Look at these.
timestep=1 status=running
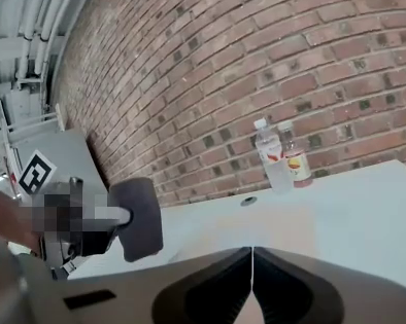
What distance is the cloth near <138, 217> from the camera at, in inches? ~8.9 in.
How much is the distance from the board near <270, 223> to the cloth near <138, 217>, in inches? ~10.8 in.
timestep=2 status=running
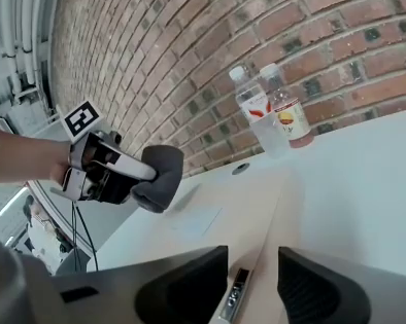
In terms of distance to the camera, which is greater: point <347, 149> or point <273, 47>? Point <273, 47>.
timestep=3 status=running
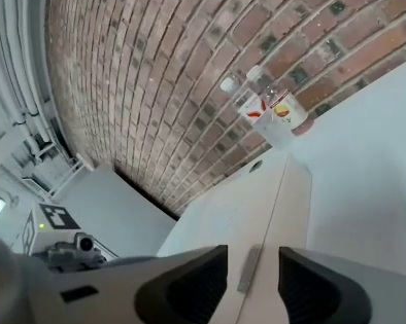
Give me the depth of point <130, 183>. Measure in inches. ~60.3 in.
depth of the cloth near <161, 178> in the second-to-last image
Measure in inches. ~10.1 in.
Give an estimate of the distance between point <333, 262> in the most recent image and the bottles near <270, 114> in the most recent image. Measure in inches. ~13.7 in.
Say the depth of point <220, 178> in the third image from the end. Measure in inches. ~24.5 in.
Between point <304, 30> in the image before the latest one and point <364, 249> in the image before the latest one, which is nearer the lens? Point <364, 249> in the image before the latest one.
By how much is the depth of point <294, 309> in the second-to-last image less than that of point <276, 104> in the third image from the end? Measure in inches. 14.2 in.
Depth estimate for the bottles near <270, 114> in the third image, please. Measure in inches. ~13.4 in.
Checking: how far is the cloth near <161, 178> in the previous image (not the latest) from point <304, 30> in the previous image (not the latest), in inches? ~16.4 in.
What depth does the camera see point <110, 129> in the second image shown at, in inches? ~40.4 in.
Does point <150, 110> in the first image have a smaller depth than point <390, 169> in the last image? Nope.
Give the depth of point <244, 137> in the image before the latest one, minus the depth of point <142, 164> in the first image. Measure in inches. -16.5 in.
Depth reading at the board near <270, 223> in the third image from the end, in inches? ~12.6 in.
